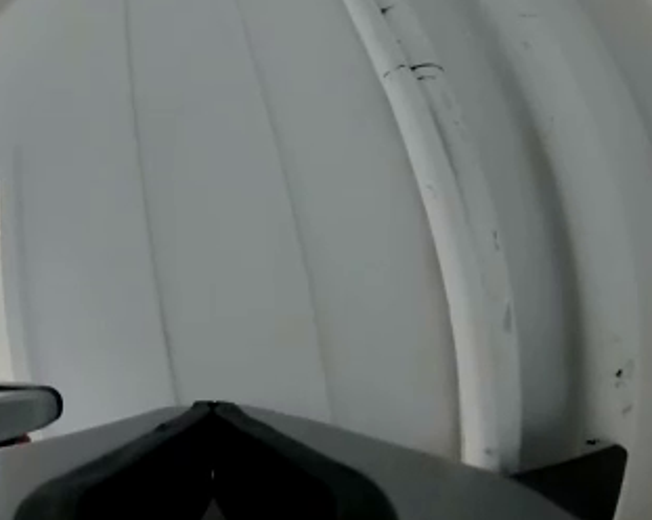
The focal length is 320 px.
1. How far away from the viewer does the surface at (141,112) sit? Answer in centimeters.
about 57.0 cm
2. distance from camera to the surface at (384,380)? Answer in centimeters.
about 51.7 cm
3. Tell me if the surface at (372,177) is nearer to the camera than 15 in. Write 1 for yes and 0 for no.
0
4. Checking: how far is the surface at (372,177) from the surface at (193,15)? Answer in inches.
about 21.6 in
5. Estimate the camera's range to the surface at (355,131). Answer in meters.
about 0.528 m
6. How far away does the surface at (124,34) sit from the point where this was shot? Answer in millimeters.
about 582 mm
